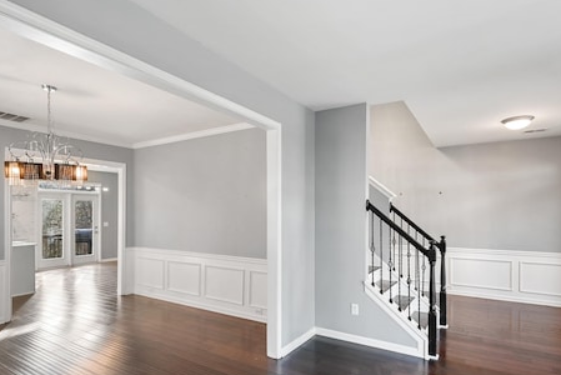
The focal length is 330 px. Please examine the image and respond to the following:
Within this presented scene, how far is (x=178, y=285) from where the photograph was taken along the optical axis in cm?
543

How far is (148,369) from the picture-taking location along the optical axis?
300cm

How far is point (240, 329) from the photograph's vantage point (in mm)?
4129

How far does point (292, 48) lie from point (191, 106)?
6.22ft

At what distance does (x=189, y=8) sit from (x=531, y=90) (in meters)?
3.34

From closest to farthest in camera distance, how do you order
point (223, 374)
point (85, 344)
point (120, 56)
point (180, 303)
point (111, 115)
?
point (120, 56) < point (223, 374) < point (85, 344) < point (111, 115) < point (180, 303)

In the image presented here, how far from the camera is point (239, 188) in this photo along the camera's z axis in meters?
4.87

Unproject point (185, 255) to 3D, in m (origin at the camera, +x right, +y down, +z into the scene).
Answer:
(-1.57, 1.15, 5.40)

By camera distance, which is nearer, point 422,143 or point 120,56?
point 120,56

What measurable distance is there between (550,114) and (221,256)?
478 centimetres

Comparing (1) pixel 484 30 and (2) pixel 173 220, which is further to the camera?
(2) pixel 173 220

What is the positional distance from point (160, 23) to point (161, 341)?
127 inches

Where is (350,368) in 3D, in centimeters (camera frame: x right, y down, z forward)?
(67, 174, 299)

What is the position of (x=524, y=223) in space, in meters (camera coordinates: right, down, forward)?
(4.00, 0.60, 5.28)

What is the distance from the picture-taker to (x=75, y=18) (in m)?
1.81

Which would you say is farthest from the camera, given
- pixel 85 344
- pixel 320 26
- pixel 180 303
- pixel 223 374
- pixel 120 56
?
pixel 180 303

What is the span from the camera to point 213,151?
5.23m

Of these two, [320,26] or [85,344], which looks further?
[85,344]

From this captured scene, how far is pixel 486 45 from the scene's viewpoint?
99.6 inches

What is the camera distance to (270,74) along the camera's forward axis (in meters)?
3.12

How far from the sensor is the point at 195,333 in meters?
3.97

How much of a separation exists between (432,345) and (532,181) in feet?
12.2

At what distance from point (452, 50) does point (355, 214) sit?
5.84 feet
